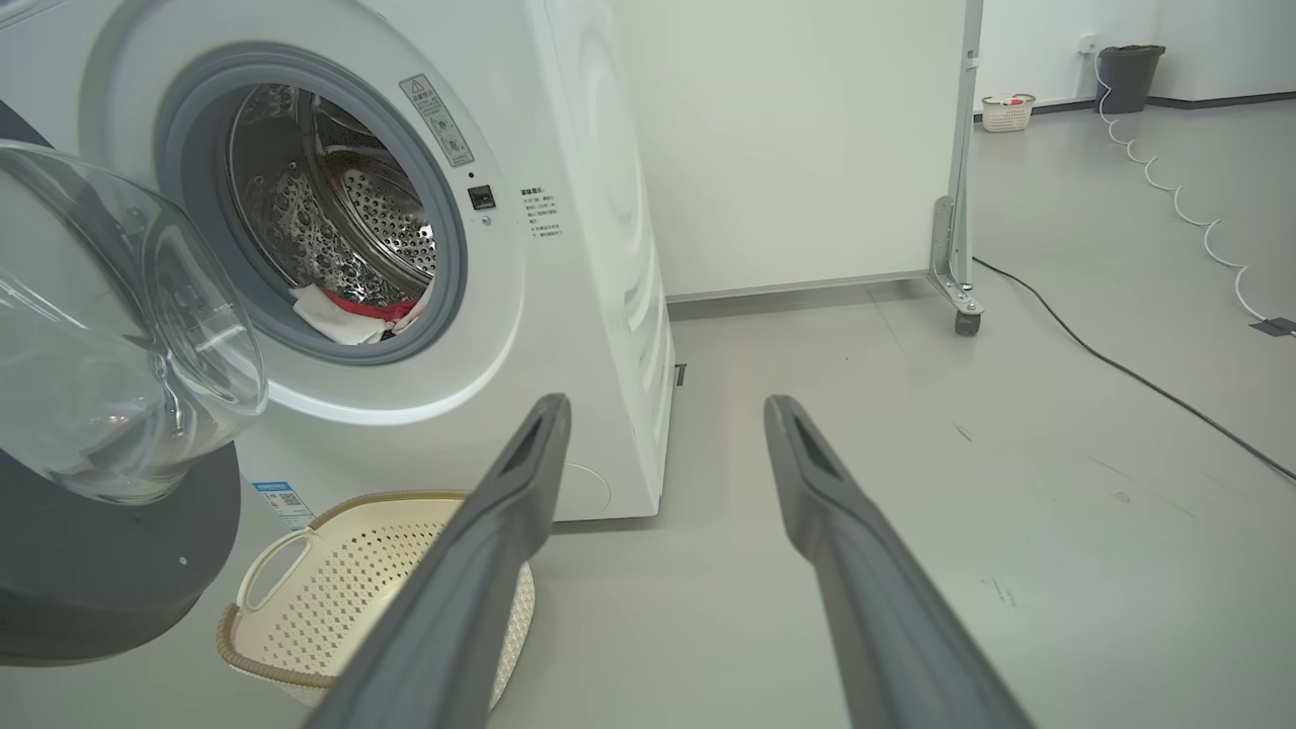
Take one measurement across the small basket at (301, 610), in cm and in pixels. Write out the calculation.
Actual span ≈ 21.1 cm
Endpoints: (255, 676), (386, 493)
Span in pixels = √((386 - 255)² + (676 - 493)²) = 225 px
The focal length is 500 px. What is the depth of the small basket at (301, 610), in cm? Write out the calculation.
Distance = focal length · actual span / span in pixels = 500 · 21.1 / 225 = 46.9 cm
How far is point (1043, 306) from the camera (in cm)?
93.2
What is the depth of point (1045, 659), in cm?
43.8
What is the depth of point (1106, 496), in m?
0.571
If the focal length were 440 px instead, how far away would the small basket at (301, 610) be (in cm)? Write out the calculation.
Distance = focal length · actual span / span in pixels = 440 · 21.1 / 225 = 41.3 cm
